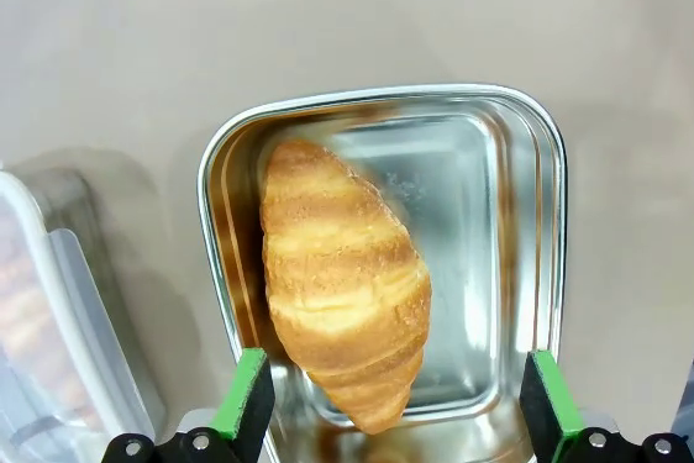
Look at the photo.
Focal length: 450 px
Verify: width of the bread > 1 in?
Options: Yes | No
Yes
what is distance of the bread to the camera
Options: 10.6 in | 28.3 in | 6.4 in | 17.3 in
6.4 in
Looking at this photo, what's the depth of the open steel airtight container?
Options: 3.0 in | 12.8 in | 1.4 in | 6.2 in
6.2 in
